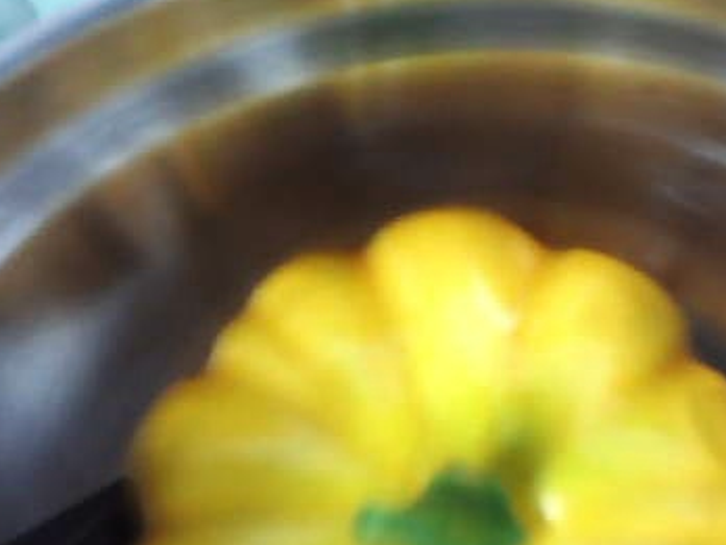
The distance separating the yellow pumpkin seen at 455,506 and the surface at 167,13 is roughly 5.2 cm.
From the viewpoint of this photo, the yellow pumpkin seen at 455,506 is 8.9 cm away.
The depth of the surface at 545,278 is 10.0 cm.
